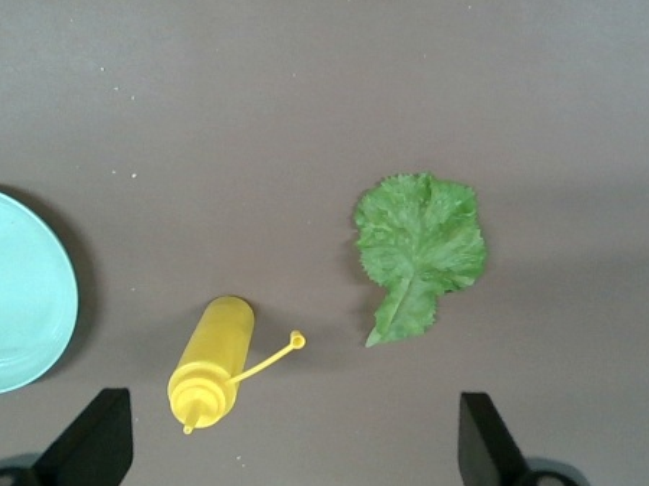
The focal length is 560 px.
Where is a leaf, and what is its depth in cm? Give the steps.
Location: (418, 243)
Edges: (414, 174), (429, 327)
Apparent size = sqrt((429 - 414)^2 + (327 - 174)^2) = 154 px
True size ≈ 14.0 cm
Depth = focal length * true size / apparent size = 560 * 14.0 / 154 = 50.9 cm
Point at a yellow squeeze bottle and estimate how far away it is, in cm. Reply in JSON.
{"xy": [208, 375], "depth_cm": 38.2}
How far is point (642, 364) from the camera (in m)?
0.536
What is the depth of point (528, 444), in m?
0.552
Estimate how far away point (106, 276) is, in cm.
51.5
